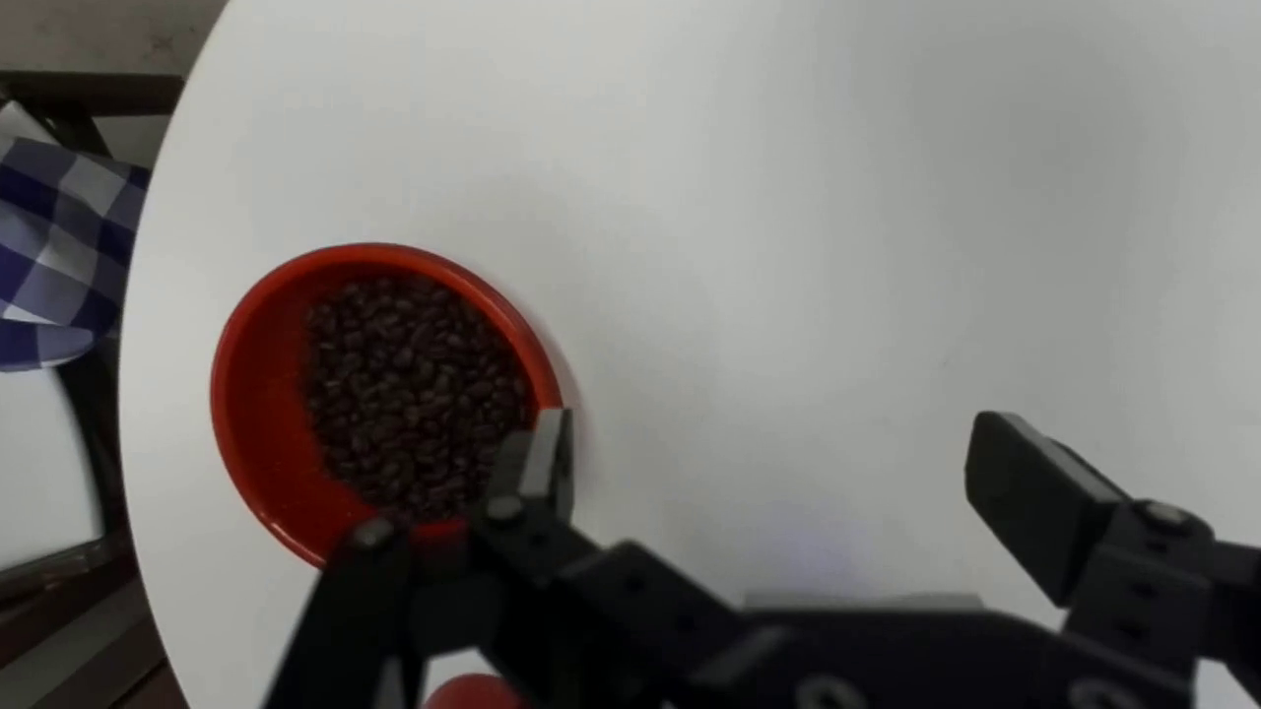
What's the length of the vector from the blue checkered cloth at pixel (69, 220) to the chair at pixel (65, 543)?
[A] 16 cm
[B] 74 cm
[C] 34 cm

C

